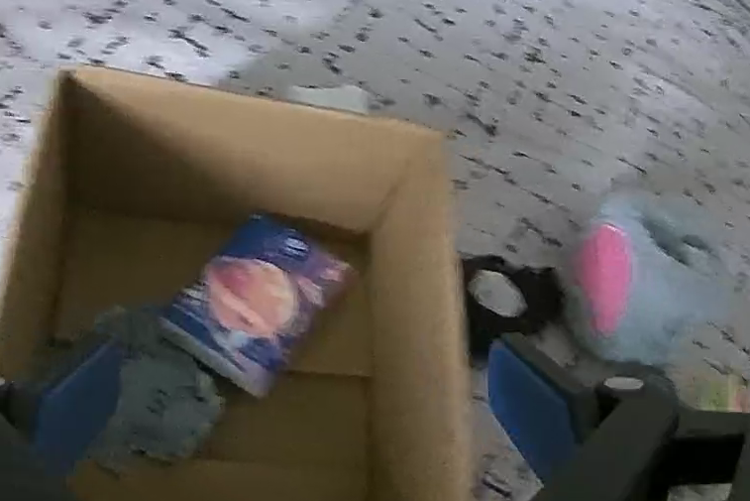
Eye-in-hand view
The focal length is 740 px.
Q1. What does the blue tissue pack @ (256, 298) measure across (cm)? No need to be exact. Tell me briefly.
A1. A gripper closing on the blue tissue pack @ (256, 298) needs an opening of about 5cm.

Q2. How far is the cardboard box @ (146, 173) from where the picture was taken (cm)? No need to be exact. Tell me briefly.
A2. Seen from the camera, the cardboard box @ (146, 173) lies at a depth of 31cm.

Q3. How far is the blue tissue pack @ (256, 298) from where the picture was taken (cm)? No need to be exact. Tell me briefly.
A3. The blue tissue pack @ (256, 298) has a depth from the camera of 30cm.

